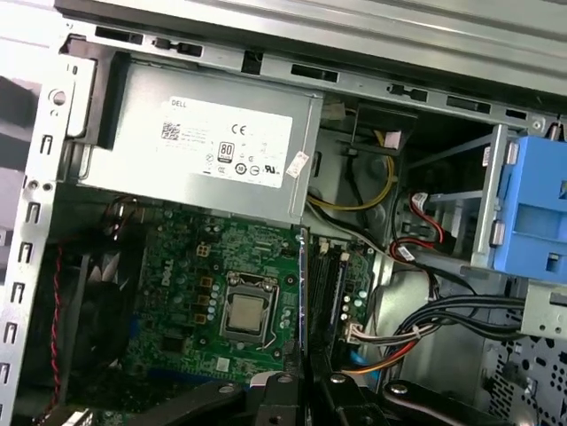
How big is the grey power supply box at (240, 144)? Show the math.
Actual size ≈ 11.5 cm
Edges: (118, 121), (311, 158)
Size in pixels = √((311 − 118)² + (158 − 121)²) = 197 px
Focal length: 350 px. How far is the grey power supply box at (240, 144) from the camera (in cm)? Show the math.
Depth = focal length × actual size / size in pixels = 350 × 11.5 / 197 = 20.4 cm
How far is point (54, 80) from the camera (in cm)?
19.0
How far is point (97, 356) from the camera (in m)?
0.248
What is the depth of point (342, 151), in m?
0.362
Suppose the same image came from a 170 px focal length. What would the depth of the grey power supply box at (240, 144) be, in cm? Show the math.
Depth = focal length × actual size / size in pixels = 170 × 11.5 / 197 = 9.9 cm
